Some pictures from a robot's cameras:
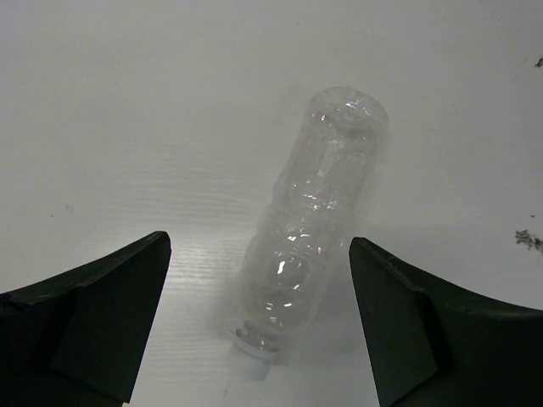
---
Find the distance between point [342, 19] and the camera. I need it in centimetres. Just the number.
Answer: 31
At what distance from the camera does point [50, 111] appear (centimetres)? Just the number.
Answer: 29
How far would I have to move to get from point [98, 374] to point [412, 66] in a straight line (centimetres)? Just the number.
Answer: 33
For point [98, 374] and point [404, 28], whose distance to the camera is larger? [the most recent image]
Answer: point [404, 28]
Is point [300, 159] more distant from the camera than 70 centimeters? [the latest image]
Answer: no
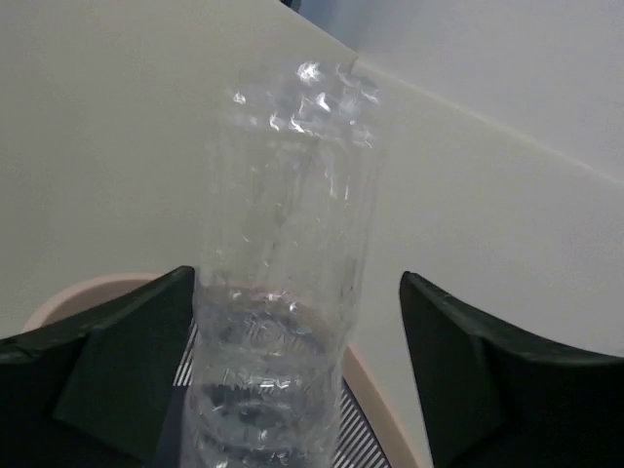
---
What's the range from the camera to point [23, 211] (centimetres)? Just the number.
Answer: 35
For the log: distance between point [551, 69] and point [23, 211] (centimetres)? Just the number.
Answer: 59
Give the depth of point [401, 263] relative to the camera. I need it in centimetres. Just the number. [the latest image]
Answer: 57
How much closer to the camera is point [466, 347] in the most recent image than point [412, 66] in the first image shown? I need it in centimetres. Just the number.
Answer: 22
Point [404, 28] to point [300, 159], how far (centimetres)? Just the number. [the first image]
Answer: 16
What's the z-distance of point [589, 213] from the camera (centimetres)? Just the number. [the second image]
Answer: 44
